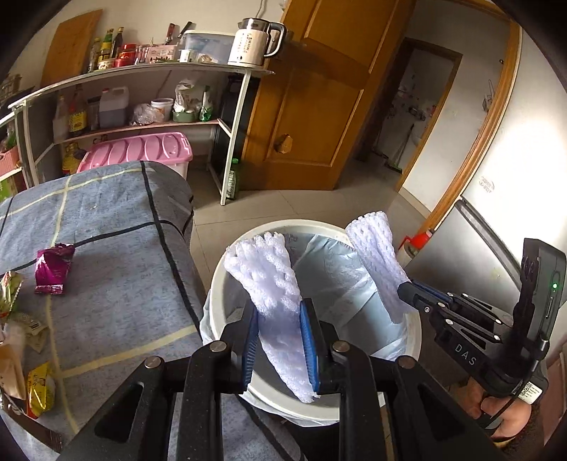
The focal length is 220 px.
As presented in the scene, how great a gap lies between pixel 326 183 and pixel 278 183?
40.0 centimetres

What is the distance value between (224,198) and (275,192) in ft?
1.306

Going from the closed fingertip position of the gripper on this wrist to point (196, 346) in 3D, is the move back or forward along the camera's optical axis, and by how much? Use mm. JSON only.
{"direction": "forward", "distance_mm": 33}

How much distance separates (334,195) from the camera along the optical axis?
1617 mm

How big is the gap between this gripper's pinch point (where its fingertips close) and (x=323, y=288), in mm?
221

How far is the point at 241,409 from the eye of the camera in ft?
0.448

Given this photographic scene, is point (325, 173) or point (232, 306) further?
point (325, 173)

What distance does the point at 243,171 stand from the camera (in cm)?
119.9

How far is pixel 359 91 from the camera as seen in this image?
103.5 cm

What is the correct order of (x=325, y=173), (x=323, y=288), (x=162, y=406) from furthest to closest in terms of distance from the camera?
1. (x=325, y=173)
2. (x=323, y=288)
3. (x=162, y=406)

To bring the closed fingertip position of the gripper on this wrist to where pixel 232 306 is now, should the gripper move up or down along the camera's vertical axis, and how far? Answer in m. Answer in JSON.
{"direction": "down", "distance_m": 0.026}

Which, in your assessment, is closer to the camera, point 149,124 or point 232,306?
point 232,306

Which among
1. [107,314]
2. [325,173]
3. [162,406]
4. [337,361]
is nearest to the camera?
[162,406]

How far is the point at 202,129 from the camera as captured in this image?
3.637 ft

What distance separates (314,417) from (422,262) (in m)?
0.653

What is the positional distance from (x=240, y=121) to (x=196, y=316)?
1.151 m

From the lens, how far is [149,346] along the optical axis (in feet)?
0.490

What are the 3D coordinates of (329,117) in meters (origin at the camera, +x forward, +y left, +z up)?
(1.129, -0.291, 0.795)

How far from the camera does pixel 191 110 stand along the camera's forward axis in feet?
2.929

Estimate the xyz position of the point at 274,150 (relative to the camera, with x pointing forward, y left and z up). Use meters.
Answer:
(1.174, 0.038, 0.566)

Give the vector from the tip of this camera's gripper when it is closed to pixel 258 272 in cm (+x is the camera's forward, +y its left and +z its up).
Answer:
(-0.3, 1.3, 2.1)

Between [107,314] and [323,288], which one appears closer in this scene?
[107,314]

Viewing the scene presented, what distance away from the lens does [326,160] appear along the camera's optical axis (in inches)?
54.60

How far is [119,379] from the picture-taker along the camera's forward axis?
0.118 m

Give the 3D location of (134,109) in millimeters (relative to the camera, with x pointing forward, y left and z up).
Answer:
(757, 753, 714)

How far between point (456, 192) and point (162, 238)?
4.072ft

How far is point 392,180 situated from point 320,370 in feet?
9.938
